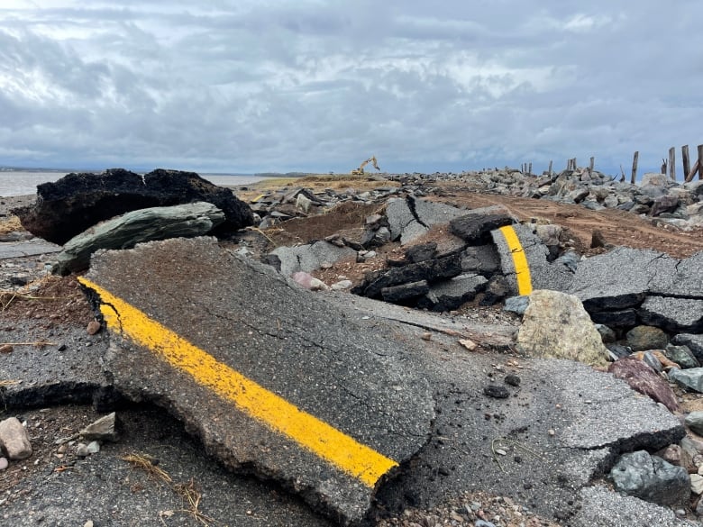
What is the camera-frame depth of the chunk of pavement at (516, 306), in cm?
571.9
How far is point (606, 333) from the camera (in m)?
5.180
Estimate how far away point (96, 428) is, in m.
2.416
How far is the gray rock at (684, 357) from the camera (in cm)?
453.9
